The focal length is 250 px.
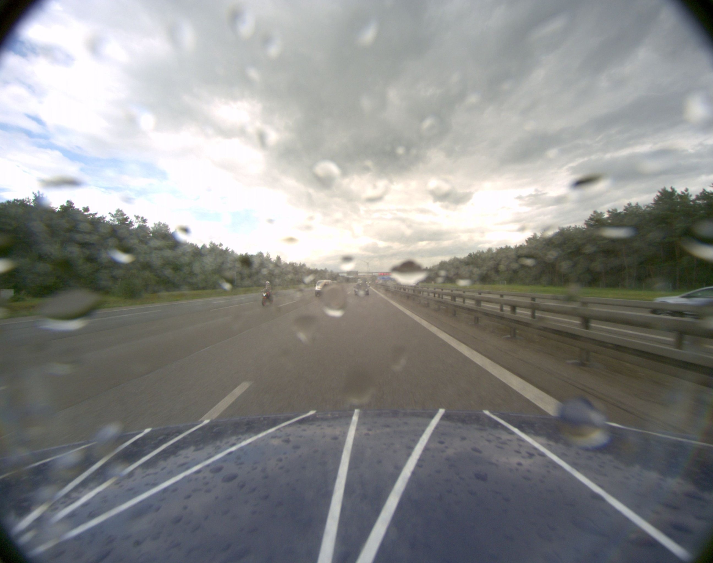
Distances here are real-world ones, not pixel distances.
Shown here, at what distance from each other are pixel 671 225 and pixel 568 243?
17.3 m

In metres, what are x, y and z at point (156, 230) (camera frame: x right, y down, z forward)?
(-40.96, -10.85, 50.84)

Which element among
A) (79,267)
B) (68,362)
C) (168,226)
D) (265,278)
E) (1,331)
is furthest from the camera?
(265,278)

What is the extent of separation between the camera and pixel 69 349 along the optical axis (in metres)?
6.95

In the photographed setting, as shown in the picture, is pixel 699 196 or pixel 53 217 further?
pixel 699 196

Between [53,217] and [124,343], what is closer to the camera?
[124,343]

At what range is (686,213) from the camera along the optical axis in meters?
35.0

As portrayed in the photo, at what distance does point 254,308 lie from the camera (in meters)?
16.6

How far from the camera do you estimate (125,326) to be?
10828 mm

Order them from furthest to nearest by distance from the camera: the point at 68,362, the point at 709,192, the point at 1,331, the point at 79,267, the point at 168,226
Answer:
the point at 168,226
the point at 709,192
the point at 79,267
the point at 1,331
the point at 68,362

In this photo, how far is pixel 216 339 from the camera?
774 centimetres

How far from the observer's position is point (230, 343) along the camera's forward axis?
23.1 ft

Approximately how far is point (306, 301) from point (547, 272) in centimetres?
7506

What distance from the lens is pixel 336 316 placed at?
1212cm

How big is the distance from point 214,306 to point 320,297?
34.9 feet

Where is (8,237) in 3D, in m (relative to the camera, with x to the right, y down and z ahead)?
(-39.23, -5.20, 28.15)

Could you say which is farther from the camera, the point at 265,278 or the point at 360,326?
the point at 265,278

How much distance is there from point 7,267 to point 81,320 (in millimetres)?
19218

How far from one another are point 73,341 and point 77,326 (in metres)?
4.63

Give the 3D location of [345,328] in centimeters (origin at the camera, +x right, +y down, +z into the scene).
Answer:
(-43, 157, 882)

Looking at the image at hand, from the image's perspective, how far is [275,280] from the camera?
77.0 m

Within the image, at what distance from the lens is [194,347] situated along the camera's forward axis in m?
6.82

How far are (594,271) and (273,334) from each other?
77.8m
